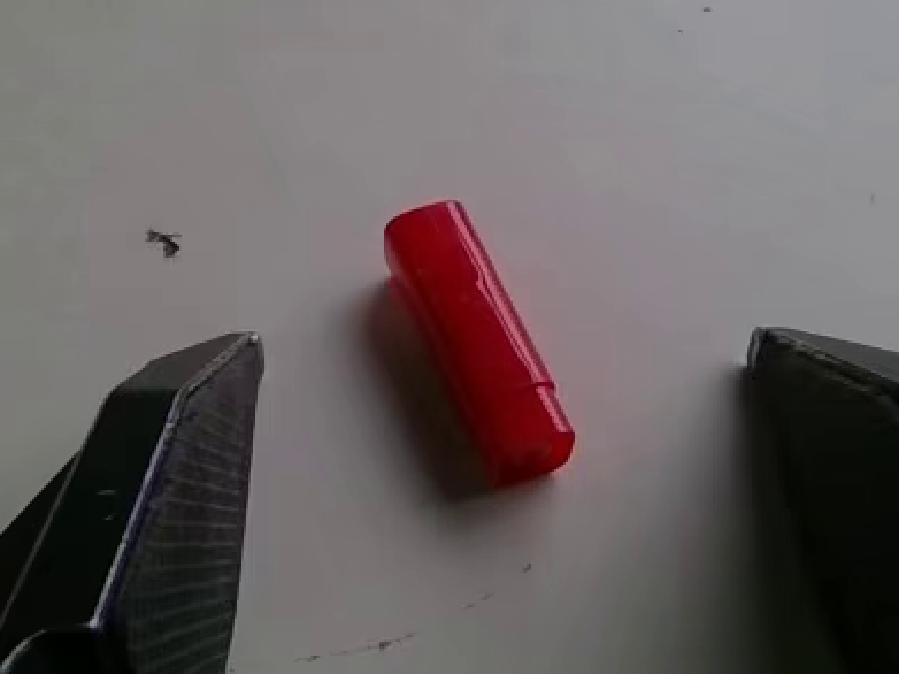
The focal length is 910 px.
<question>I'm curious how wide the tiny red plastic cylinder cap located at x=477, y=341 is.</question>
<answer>0.4 in</answer>
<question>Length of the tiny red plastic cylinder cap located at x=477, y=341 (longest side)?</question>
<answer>1.3 in</answer>
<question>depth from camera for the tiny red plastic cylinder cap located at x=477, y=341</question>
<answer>3.8 in</answer>
